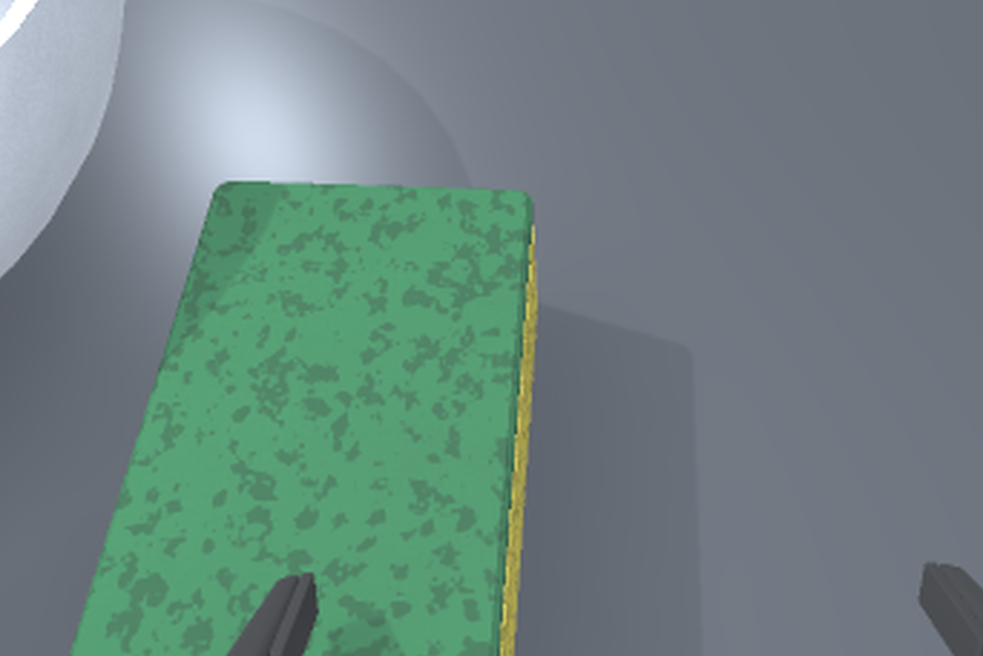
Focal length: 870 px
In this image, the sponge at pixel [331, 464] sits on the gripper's left.
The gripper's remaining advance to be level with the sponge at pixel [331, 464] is 0.8 in.
